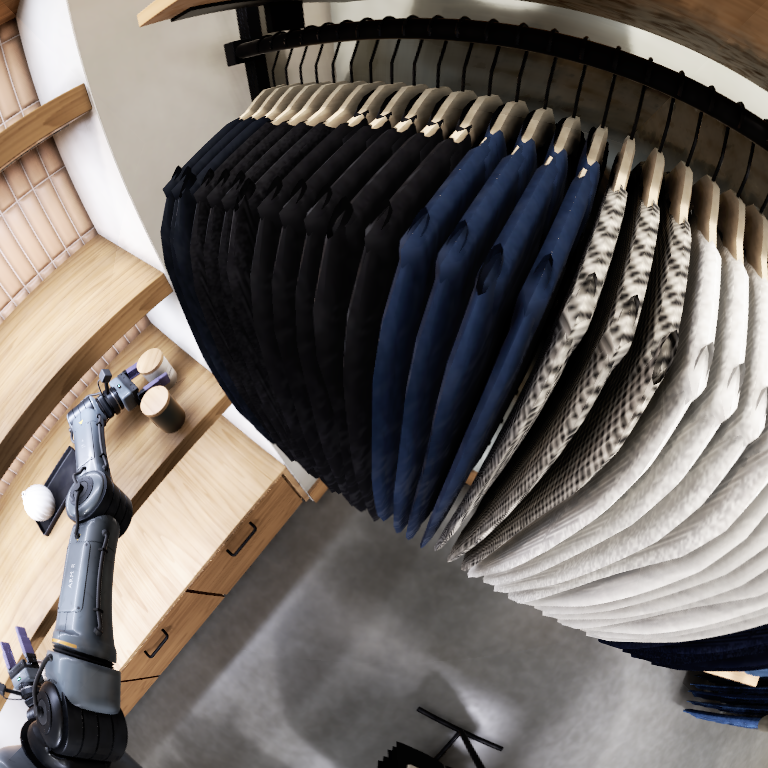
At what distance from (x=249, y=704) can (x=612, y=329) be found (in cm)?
180.2

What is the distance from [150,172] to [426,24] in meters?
0.430

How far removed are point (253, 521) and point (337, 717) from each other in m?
0.940

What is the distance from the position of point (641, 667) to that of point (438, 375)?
192.5 centimetres

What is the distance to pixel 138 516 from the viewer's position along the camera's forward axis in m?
1.086

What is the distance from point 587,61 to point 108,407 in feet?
3.341

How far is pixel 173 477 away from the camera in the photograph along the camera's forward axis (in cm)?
118.5

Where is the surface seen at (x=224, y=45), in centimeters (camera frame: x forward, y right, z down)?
(30.9, -23.1, -49.0)

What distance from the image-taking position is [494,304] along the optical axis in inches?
8.23

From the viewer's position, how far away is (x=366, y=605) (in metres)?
1.307

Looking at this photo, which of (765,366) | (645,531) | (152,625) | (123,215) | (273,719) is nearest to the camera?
(765,366)

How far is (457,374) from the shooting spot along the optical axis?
221mm

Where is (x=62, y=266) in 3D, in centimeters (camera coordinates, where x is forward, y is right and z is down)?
(60.3, -81.4, -29.7)

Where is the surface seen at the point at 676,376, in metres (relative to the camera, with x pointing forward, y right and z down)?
(0.163, 0.175, -0.004)

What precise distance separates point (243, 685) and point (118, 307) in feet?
5.157

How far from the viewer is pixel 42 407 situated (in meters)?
0.390

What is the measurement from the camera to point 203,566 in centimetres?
100.3

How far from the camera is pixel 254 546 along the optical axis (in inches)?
50.79

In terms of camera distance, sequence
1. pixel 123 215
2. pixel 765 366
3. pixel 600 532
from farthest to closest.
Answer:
pixel 123 215 → pixel 600 532 → pixel 765 366

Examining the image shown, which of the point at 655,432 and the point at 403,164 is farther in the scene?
the point at 403,164

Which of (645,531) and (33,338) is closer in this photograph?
(645,531)

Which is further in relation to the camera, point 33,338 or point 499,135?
point 33,338

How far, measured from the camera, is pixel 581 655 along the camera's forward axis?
1083 millimetres
